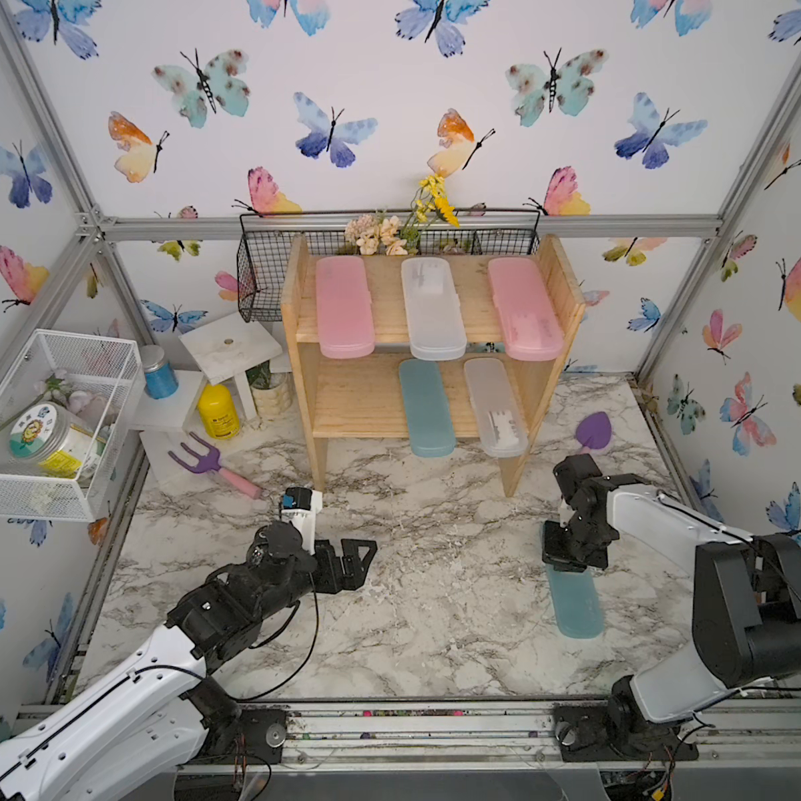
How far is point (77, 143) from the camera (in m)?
0.862
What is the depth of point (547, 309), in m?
0.704
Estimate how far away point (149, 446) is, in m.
1.081
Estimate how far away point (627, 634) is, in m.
0.852
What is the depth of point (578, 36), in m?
0.753
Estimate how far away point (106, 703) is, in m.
0.471
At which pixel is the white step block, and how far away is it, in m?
(159, 422), 0.967 m
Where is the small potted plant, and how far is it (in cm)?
(272, 392), 108.4 cm
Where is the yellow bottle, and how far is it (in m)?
(217, 414), 1.035 m
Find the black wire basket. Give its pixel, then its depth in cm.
(265, 241), 95.8 cm
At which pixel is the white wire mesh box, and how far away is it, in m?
(48, 444), 0.634 m
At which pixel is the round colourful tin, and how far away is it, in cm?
(41, 430), 64.4 cm
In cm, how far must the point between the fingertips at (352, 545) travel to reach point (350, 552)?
9.9
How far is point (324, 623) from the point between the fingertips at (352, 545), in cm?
18.6
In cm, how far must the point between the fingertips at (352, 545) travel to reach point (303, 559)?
19.1
